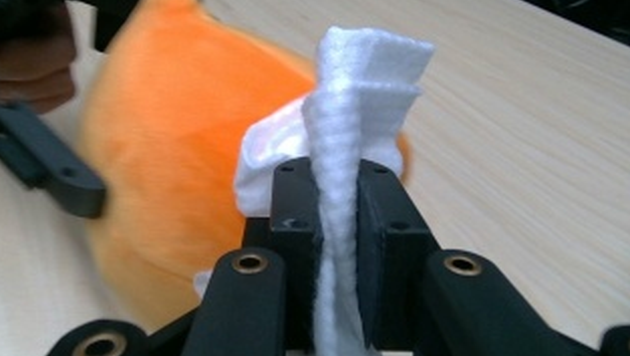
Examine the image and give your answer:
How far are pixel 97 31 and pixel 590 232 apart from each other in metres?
0.290

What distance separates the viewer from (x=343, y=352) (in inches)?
3.25

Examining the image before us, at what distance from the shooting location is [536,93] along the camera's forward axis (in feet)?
1.232

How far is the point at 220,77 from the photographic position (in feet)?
0.399

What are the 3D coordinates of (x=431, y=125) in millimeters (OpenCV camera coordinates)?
(86, -39, 328)

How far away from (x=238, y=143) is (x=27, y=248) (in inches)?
6.89

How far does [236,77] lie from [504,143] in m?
0.258

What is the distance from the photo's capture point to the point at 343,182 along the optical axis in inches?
3.60

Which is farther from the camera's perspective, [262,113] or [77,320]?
[77,320]

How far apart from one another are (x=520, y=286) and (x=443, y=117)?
143 millimetres

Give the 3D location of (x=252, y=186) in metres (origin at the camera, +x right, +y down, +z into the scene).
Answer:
(-0.015, 0.002, 0.102)

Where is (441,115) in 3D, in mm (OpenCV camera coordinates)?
(96, -48, 338)

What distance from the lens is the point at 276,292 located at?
61 millimetres

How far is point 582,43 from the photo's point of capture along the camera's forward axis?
1.489 feet

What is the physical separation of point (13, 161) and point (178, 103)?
0.180 feet

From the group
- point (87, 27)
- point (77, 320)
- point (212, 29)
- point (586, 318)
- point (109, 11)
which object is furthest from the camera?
point (87, 27)

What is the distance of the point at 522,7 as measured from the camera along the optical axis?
50.6 centimetres

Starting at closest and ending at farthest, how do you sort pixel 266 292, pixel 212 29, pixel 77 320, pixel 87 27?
pixel 266 292
pixel 212 29
pixel 77 320
pixel 87 27

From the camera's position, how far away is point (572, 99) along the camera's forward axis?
0.375 m

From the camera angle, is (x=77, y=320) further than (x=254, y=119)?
Yes

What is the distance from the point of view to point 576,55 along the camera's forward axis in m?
0.433

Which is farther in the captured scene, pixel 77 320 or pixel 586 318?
pixel 586 318
